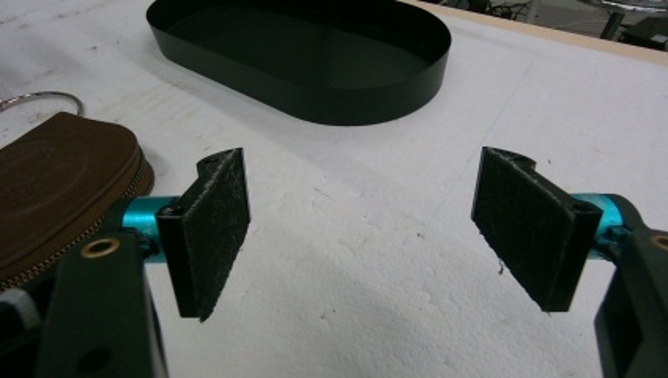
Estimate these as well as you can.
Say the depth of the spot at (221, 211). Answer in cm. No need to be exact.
About 9 cm.
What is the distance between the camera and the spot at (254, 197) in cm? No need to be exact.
About 20 cm.
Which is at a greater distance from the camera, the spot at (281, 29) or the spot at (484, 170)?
The spot at (281, 29).
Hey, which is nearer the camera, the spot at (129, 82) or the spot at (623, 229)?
The spot at (623, 229).
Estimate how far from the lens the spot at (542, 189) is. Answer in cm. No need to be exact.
About 8 cm.
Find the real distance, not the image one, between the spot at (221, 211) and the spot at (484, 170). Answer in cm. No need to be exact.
About 8 cm.
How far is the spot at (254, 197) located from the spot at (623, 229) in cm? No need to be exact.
About 16 cm.
